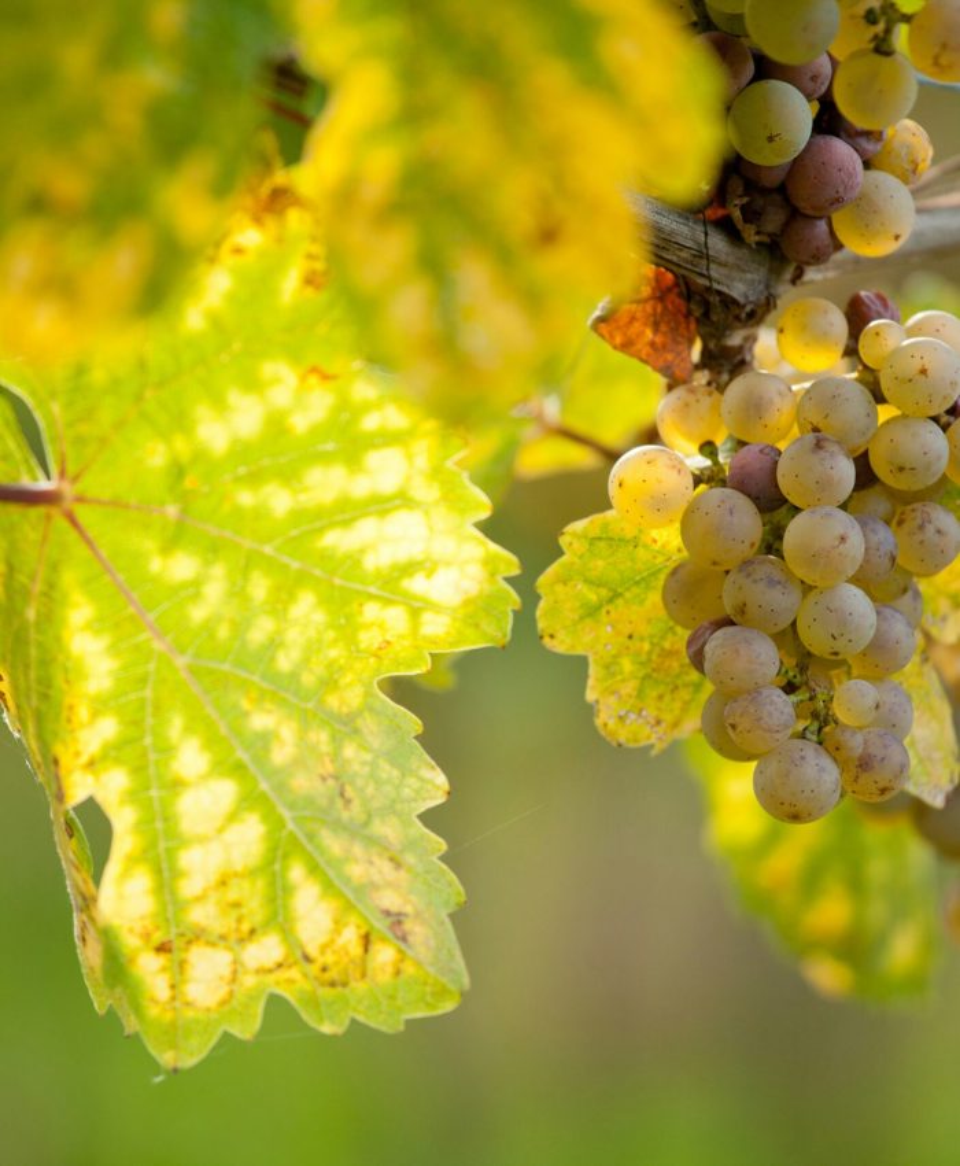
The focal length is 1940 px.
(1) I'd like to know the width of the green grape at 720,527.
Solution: 0.5 inches
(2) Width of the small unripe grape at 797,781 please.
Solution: 0.5 inches
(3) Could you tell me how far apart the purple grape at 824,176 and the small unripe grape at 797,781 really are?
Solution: 3.9 inches
